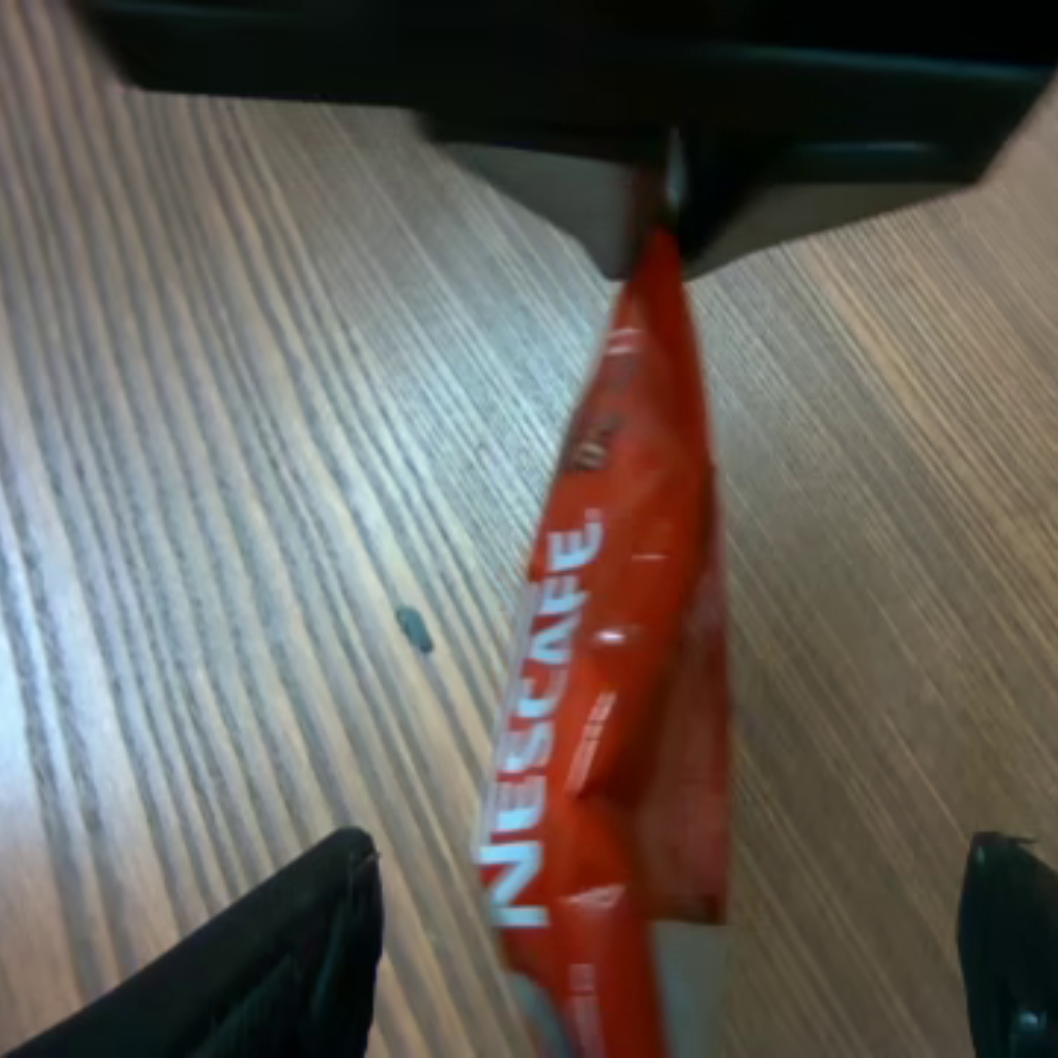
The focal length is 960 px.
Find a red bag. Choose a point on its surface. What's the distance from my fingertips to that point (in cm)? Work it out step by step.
Where the fingertips would meet: pixel (667, 877), depth ≈ 9.5 cm
Red bag: pixel (603, 850), depth ≈ 9.2 cm
Ahead = object depth − fingertip depth = 9.2 − 9.5 = -0.3 cm
Right of the fingertips ≈ -0.6 cm
Down from the fingertips ≈ -0.4 cm
Distance = √(ahead² + right² + down²) = √((-0.3)² + (-0.6)² + (-0.4)²) = 0.8 cm
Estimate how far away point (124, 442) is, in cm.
24.4
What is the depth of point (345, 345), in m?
0.259
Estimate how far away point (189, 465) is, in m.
0.244
